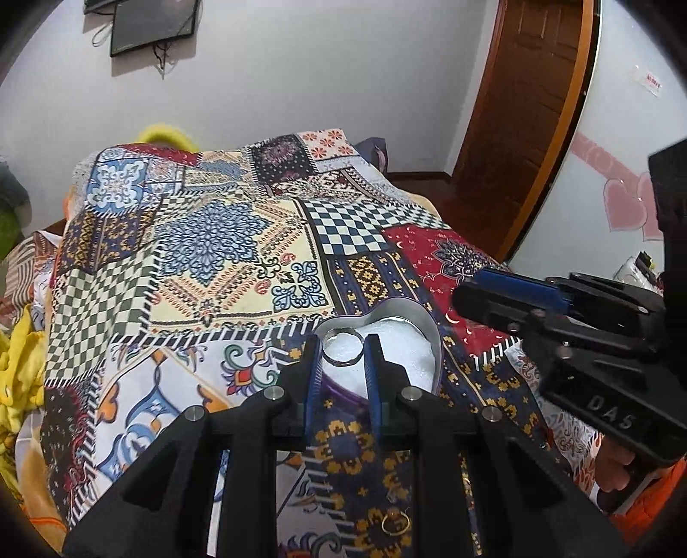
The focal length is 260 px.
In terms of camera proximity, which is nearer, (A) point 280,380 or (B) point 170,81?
(A) point 280,380

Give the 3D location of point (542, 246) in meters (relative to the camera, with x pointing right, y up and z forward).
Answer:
(0.873, 0.133, 0.918)

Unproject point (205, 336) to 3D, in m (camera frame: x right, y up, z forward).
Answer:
(-0.111, -0.048, 0.185)

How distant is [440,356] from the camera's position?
0.175m

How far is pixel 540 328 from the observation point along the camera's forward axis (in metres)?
0.077

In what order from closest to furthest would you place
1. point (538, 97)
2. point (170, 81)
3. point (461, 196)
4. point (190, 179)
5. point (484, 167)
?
point (190, 179) → point (170, 81) → point (538, 97) → point (484, 167) → point (461, 196)

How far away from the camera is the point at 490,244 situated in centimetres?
151.9

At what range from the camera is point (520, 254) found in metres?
1.053

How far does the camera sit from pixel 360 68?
1.114 m

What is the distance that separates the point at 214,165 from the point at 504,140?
1792 millimetres

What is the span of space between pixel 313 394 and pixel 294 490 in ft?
0.335

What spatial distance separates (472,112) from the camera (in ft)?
5.088

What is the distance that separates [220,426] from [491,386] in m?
0.208

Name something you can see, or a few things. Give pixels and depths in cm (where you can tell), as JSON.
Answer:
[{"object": "wooden door", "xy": [515, 107], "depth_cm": 122.0}, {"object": "heart-shaped tin box", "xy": [429, 330], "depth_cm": 19.6}, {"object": "thin gold ring", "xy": [395, 524]}, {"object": "plain silver ring", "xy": [341, 359]}, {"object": "patchwork quilt", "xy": [223, 240], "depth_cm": 25.6}]

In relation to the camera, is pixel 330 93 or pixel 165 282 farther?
pixel 330 93

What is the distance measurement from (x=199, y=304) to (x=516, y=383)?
0.287m

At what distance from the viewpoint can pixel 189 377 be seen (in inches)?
6.15

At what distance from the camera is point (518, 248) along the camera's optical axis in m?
1.061
